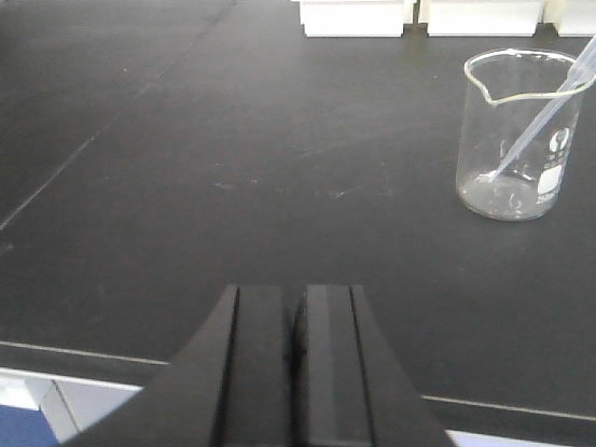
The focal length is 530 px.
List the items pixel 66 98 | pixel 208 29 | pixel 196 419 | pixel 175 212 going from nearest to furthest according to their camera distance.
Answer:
1. pixel 196 419
2. pixel 175 212
3. pixel 66 98
4. pixel 208 29

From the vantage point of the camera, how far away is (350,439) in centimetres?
7.1

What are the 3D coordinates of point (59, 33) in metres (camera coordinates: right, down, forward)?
(-0.357, -0.284, 0.786)

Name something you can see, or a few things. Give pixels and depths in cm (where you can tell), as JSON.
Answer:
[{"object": "bare black desk", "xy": [181, 168], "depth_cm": 44.3}, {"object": "glass beaker", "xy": [513, 136]}, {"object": "pipette", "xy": [553, 109], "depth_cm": 29.9}]

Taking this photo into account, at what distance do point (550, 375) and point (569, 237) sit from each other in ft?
0.365

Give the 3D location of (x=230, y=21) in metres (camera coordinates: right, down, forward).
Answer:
(-0.101, -0.301, 0.774)

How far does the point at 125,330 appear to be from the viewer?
30.6 centimetres

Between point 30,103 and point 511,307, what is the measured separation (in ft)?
1.728

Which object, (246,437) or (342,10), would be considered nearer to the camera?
(246,437)

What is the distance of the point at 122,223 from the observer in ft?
1.271

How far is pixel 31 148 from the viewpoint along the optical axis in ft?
1.620

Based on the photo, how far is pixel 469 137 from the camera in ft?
1.131

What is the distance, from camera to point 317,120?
0.494m

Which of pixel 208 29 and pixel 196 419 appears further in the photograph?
pixel 208 29

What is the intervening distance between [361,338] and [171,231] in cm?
29.9

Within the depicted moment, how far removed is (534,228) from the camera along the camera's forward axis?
1.136 feet

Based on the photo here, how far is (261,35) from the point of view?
0.710m

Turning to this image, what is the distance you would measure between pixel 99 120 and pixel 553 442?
468 mm
